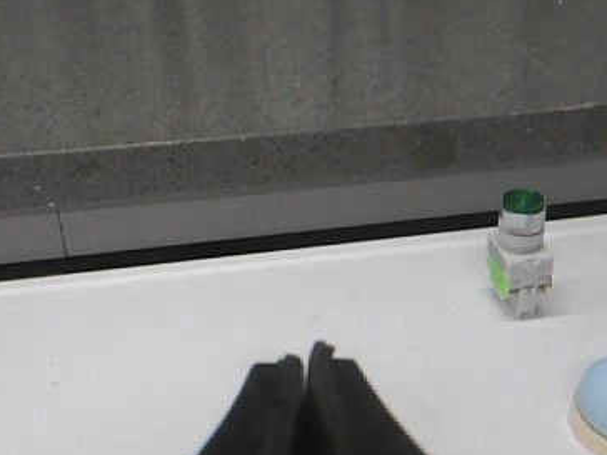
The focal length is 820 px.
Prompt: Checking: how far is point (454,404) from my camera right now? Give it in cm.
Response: Approximately 45.5 cm.

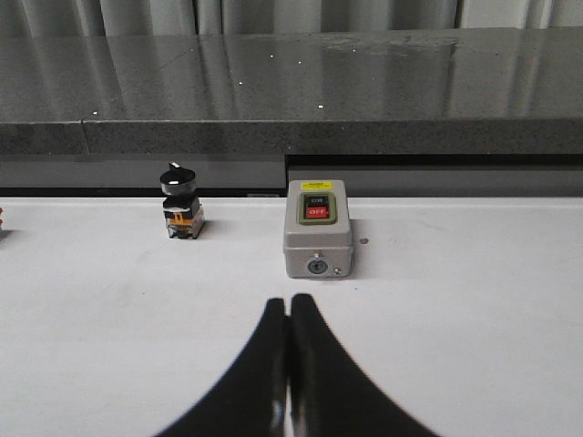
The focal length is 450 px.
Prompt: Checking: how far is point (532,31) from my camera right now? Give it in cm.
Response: Approximately 90.1 cm.

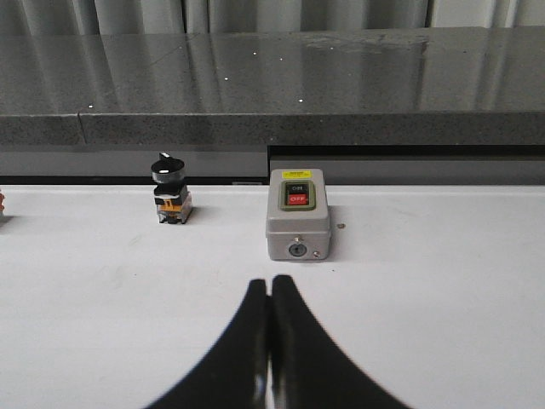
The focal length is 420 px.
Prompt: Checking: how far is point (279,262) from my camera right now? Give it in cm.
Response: Approximately 39.4 cm.

